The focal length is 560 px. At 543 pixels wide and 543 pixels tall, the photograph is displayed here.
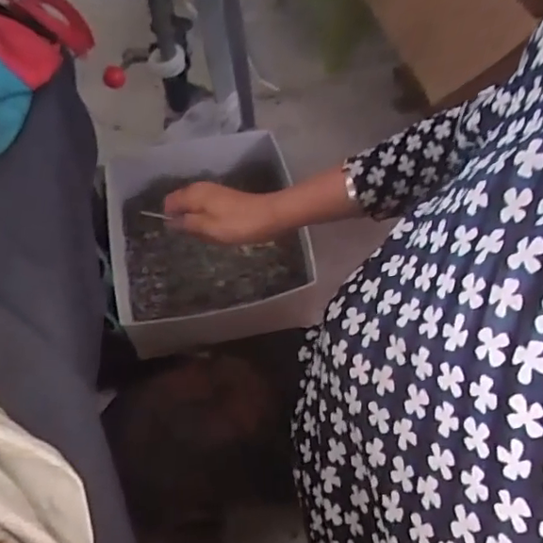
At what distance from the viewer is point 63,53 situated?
1.896 ft

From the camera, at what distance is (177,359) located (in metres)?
0.856

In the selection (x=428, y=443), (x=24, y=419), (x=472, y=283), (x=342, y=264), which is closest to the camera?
(x=472, y=283)

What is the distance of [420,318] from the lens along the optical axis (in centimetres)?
29.5

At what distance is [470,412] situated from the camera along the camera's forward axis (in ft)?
0.843

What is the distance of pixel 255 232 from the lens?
53.9 cm

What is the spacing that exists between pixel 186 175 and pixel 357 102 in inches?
21.12

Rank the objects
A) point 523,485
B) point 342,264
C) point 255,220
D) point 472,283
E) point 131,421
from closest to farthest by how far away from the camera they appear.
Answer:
point 523,485 < point 472,283 < point 131,421 < point 255,220 < point 342,264

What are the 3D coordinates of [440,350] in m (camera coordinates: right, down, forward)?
(0.082, 0.038, 0.273)

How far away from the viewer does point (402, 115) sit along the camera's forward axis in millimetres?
1281

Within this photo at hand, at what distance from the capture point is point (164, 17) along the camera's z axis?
102.9cm

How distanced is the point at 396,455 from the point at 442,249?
4.56 inches

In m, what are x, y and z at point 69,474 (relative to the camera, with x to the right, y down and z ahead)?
(-0.124, 0.125, 0.345)

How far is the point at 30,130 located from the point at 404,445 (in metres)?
0.464

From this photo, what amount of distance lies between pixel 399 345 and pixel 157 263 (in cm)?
59.7

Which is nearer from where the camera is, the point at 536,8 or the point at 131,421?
the point at 131,421

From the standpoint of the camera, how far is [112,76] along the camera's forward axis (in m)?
0.886

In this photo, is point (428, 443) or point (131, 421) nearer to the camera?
point (428, 443)

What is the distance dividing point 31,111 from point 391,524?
19.21 inches

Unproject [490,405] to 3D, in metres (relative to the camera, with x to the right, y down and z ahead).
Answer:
(0.095, 0.059, 0.245)

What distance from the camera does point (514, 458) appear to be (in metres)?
0.235

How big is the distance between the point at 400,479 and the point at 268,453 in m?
0.216

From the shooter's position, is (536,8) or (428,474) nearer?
(428,474)
